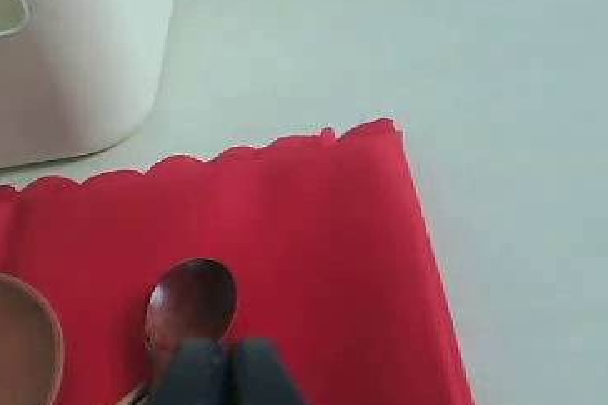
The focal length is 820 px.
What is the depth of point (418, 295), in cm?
33.5
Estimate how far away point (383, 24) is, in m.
0.538
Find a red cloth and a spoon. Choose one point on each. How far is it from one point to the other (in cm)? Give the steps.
Red cloth: pixel (313, 219), depth ≈ 38.9 cm
Spoon: pixel (192, 304), depth ≈ 35.7 cm
Offset across the image ≈ 6.7 cm
Depth offset = 38.9 - 35.7 = 3.2 cm
Total distance = sqrt(offset across the image^2 + depth offset^2) = sqrt(6.7^2 + 3.2^2) = 7.4 cm
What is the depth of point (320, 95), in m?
0.486
